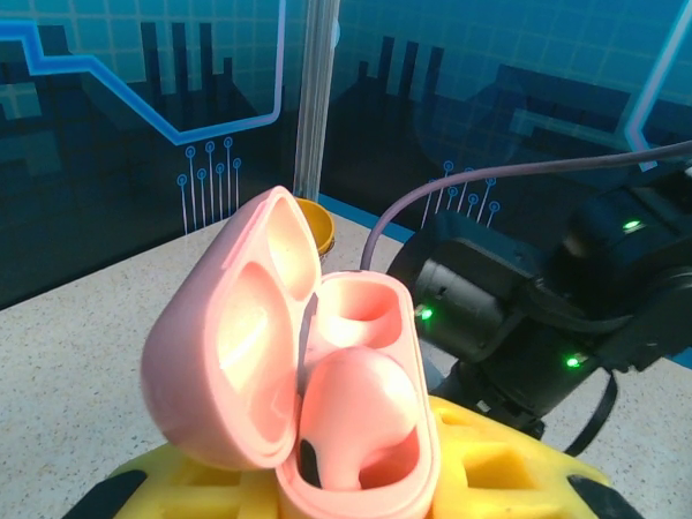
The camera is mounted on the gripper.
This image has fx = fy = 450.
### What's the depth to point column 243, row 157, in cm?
75.0

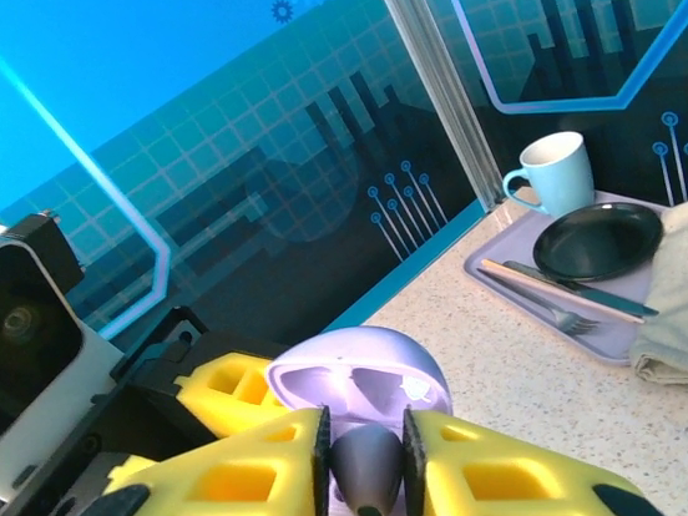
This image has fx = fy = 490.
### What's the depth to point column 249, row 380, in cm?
14.2

